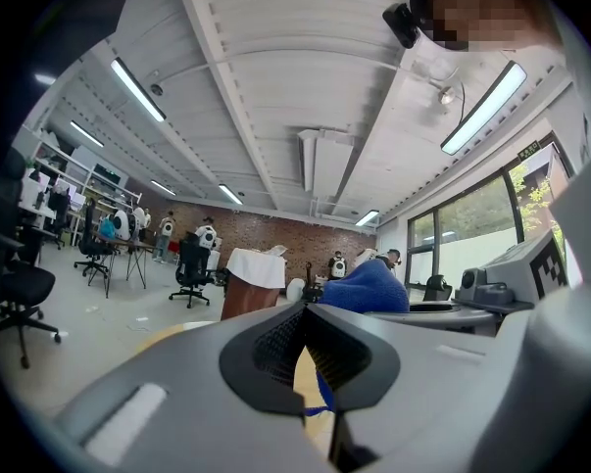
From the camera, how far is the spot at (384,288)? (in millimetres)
105 millimetres.
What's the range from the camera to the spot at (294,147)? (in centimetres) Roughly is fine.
222 centimetres.
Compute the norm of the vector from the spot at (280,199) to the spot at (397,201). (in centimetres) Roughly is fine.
302 centimetres.
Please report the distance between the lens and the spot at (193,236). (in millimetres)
1991 millimetres.
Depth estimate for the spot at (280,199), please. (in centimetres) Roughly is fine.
410 centimetres.
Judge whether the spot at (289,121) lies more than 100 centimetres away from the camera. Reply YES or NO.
YES.
